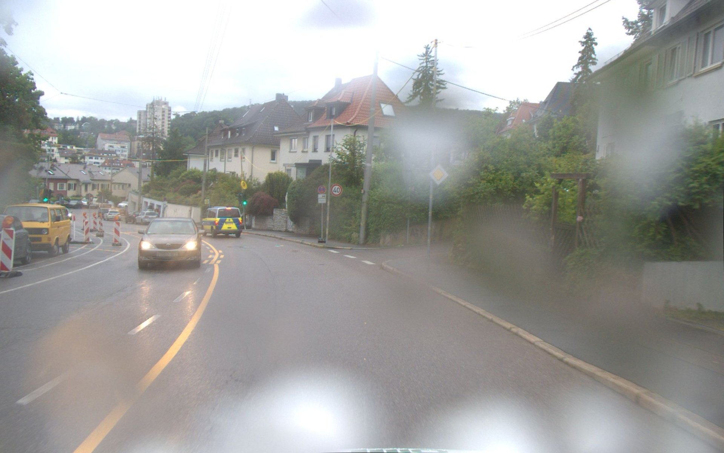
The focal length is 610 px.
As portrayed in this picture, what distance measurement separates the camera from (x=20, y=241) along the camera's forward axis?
605 inches

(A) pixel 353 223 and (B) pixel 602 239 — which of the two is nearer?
(B) pixel 602 239

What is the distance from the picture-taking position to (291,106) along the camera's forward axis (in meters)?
74.0

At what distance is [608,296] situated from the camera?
10.9m

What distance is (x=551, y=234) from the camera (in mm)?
14428

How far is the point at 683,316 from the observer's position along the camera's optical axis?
960 centimetres

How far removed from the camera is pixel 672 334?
8.16 meters

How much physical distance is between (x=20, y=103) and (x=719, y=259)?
122 feet

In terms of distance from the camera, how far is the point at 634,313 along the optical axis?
9.78 m

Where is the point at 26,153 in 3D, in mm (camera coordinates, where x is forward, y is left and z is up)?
(40145, 22472, 4369)

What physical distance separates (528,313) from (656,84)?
16613 millimetres

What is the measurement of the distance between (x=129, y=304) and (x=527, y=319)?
678 centimetres

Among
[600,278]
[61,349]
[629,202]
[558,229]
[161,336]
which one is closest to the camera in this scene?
[61,349]

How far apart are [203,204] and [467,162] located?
150ft

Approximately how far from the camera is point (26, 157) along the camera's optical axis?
39910 mm

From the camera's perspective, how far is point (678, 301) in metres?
10.3

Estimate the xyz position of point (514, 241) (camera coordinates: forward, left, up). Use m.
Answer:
(16.12, -3.88, -0.46)

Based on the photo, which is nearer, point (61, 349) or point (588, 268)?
point (61, 349)

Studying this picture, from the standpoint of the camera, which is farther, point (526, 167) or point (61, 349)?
point (526, 167)

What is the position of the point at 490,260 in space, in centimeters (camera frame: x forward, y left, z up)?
(1768, -355, -105)

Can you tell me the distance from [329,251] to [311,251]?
80 centimetres

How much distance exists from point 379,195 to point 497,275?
48.0ft

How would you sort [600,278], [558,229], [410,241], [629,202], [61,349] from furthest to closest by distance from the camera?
[410,241] → [558,229] → [600,278] → [629,202] → [61,349]
